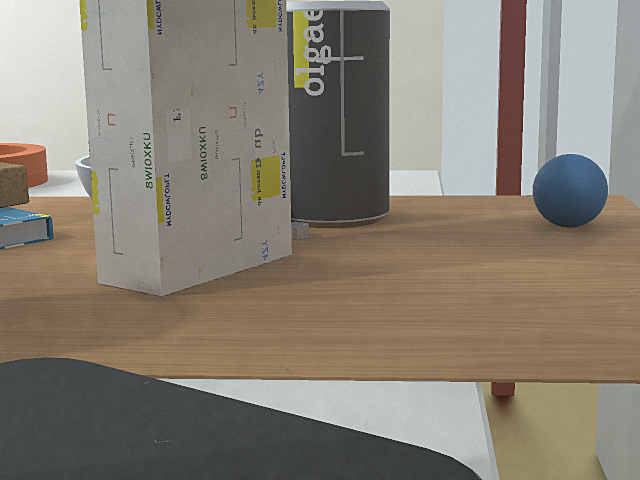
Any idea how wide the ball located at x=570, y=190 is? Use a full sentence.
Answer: The width across the ball located at x=570, y=190 works out to 39 mm.
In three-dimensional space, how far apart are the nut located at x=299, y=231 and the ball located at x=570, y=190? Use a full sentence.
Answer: The segment joining the nut located at x=299, y=231 and the ball located at x=570, y=190 has a length of 143 mm.
